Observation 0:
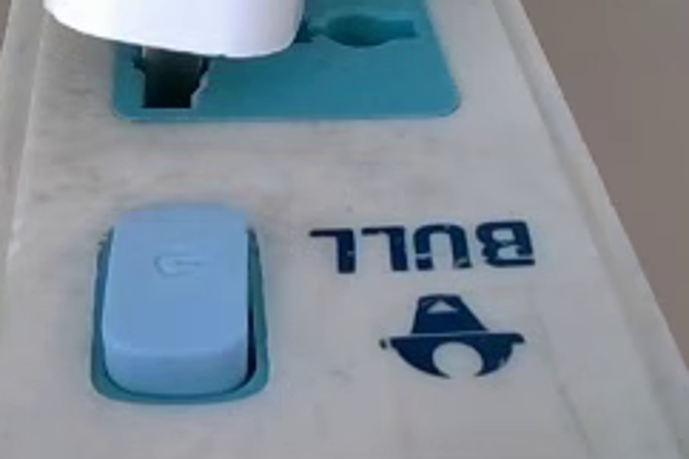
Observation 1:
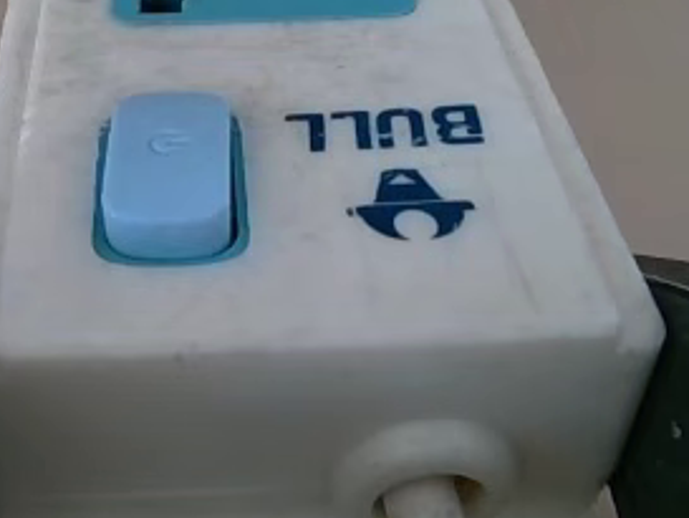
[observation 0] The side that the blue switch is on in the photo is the left.
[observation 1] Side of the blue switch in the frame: left.
